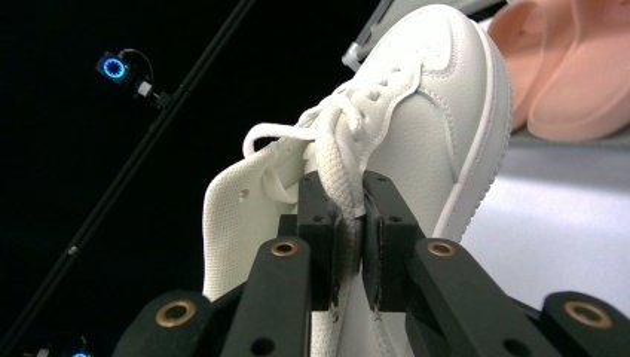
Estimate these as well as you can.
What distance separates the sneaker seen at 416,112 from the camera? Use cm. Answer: 13.6 cm from the camera.
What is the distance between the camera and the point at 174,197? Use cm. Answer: 112.9 cm from the camera.
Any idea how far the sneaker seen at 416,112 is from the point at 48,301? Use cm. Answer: It comes to 133.7 cm.
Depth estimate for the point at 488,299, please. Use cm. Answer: That's 5.5 cm.
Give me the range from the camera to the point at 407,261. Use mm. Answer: Roughly 75 mm from the viewpoint.
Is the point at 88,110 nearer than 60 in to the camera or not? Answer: Yes
